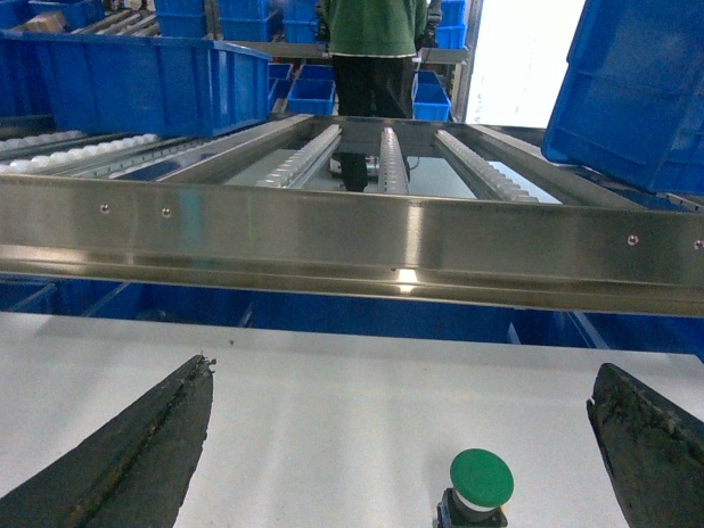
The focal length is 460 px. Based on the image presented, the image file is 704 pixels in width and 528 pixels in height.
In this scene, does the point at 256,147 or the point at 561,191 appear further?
the point at 256,147

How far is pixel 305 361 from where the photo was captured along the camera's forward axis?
1.539ft

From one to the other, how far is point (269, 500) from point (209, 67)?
0.783 m

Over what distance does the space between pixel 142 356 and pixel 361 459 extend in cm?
25.0

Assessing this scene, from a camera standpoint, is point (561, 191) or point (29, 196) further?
point (561, 191)

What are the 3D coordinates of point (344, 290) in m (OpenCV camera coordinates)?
(-0.006, 0.025, 0.419)

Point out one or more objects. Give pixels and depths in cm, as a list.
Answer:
- green button [482,480]: 27.2 cm

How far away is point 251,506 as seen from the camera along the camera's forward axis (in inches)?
13.03

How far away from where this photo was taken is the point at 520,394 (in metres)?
0.439

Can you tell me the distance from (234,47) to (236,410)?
77.6cm

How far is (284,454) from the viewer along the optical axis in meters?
0.371

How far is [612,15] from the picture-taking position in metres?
0.485

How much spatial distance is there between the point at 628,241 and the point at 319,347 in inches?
12.25

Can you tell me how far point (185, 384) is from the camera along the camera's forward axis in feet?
0.291

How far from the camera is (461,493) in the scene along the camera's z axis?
0.269 metres

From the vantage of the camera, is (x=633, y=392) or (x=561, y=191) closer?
(x=633, y=392)

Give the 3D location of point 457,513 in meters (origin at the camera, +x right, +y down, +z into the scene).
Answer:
(0.067, 0.160, 0.287)

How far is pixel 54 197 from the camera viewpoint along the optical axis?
407mm
